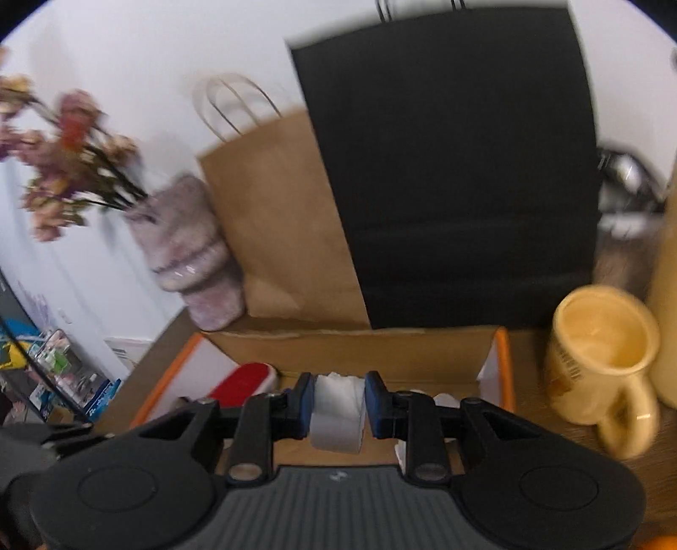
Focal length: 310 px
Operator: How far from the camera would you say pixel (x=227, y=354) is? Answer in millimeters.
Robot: ~375 millimeters.
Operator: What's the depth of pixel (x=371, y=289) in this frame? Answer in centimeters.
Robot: ~34.6 centimeters.
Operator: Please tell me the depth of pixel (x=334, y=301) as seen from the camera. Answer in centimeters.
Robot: ~39.9 centimeters.
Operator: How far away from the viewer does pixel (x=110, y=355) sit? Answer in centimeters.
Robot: ~113.9 centimeters.
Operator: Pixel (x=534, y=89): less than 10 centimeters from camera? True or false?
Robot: False.
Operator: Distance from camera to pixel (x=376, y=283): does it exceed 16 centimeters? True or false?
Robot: True.
